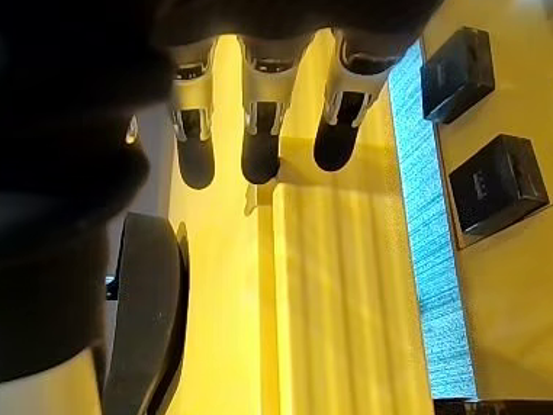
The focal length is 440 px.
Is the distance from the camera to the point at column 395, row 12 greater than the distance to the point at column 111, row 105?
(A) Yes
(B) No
(A) Yes
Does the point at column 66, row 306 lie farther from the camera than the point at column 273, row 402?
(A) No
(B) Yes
(A) No
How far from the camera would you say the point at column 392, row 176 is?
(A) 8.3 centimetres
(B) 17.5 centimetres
(B) 17.5 centimetres
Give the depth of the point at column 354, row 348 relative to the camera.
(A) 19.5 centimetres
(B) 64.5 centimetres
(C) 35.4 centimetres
(A) 19.5 centimetres
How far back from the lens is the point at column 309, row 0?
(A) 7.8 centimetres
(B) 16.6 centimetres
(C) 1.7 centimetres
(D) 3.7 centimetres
(A) 7.8 centimetres
